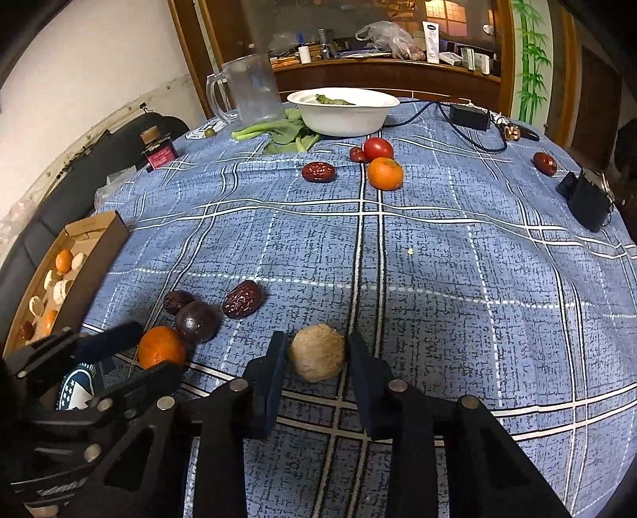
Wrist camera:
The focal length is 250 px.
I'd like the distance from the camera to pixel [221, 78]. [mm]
288 millimeters.
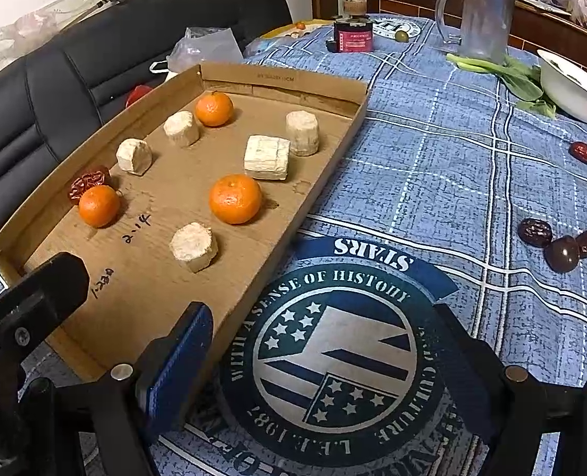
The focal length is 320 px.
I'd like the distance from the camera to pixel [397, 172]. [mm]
241 millimeters.
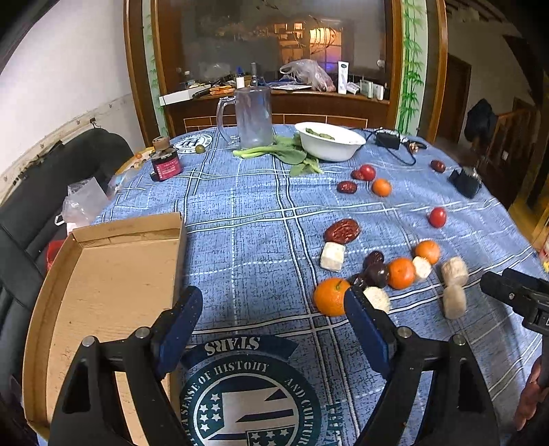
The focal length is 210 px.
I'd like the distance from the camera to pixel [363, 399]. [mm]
118 millimeters.
